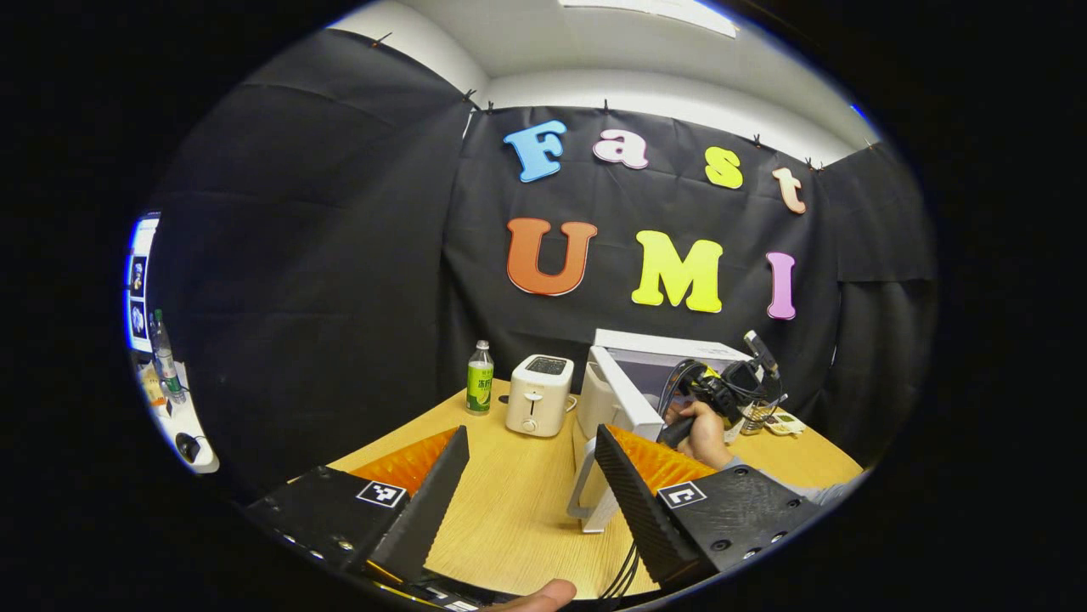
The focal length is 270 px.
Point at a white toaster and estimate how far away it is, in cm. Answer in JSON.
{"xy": [541, 376], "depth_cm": 56.2}
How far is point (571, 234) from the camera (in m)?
0.958
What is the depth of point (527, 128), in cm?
98.5
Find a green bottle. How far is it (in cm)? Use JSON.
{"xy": [481, 364], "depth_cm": 61.9}
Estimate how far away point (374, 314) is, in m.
0.763
